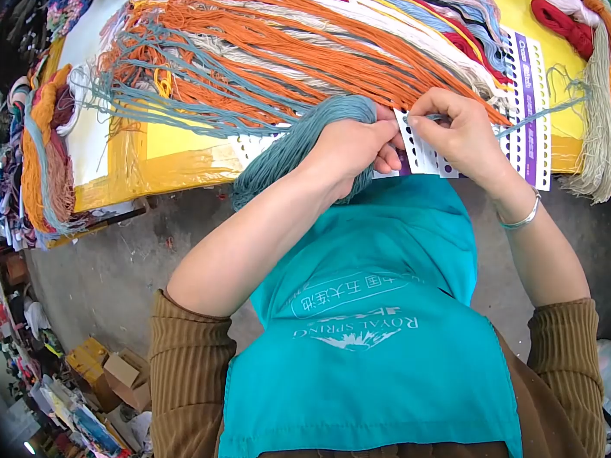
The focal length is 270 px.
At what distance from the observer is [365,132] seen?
23.6 centimetres

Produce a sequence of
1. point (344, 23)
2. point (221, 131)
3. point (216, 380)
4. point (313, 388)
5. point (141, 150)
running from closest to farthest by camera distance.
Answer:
point (313, 388)
point (216, 380)
point (344, 23)
point (221, 131)
point (141, 150)

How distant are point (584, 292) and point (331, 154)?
13.48 inches

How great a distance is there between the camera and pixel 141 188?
1.332 ft

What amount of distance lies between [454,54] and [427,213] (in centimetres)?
26.0

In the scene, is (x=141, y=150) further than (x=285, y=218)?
Yes

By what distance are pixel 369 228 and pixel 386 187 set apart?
0.314 feet

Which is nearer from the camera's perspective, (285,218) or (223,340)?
(285,218)

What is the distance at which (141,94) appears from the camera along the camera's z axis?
35.9cm

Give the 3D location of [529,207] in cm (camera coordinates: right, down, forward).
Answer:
(23.3, -2.3, 20.6)

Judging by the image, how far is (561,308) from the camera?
0.628ft

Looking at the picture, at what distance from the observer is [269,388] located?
181mm

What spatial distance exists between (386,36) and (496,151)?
186 mm

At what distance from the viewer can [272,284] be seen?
1.511 feet

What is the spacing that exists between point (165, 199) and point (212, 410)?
121.8 cm

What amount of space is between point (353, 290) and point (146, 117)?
439 millimetres

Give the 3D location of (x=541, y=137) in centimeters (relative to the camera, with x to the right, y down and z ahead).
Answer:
(31.9, -13.0, 24.3)

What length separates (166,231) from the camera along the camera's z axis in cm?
124.0

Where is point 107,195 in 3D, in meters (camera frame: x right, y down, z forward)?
(-0.405, -0.062, 0.426)

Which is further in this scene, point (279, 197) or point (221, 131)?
point (221, 131)

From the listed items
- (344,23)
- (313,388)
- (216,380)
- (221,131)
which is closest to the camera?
(313,388)

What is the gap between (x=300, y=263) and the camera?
0.430 meters

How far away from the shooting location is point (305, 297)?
29.8 cm
